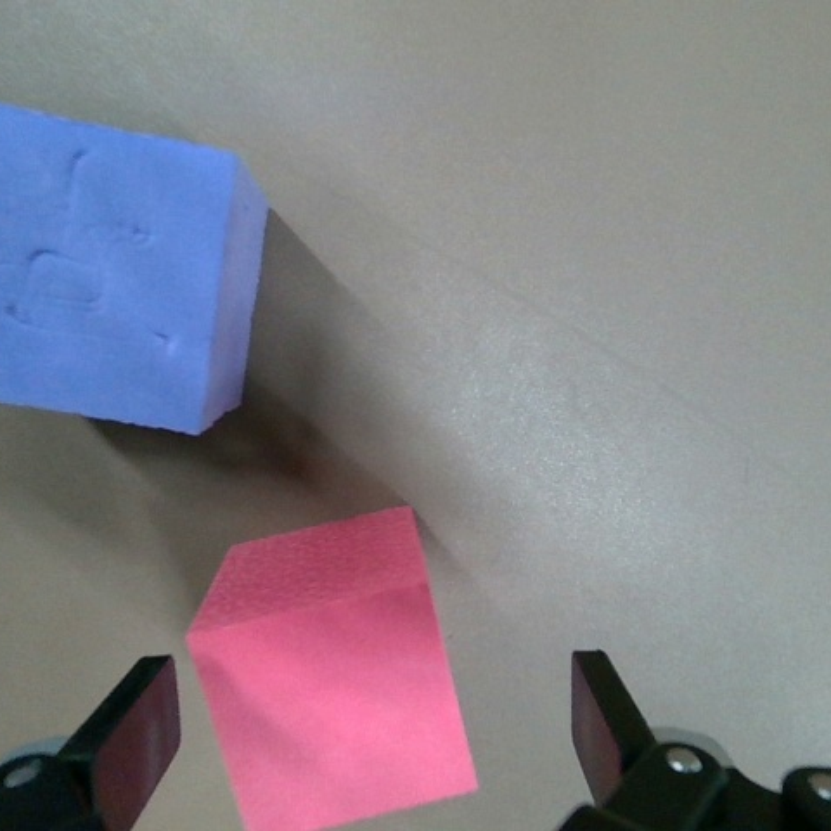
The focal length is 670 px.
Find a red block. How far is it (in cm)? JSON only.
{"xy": [333, 695], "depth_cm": 15.0}
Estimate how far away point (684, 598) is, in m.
0.231
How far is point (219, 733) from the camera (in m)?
0.149
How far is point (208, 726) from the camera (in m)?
0.222
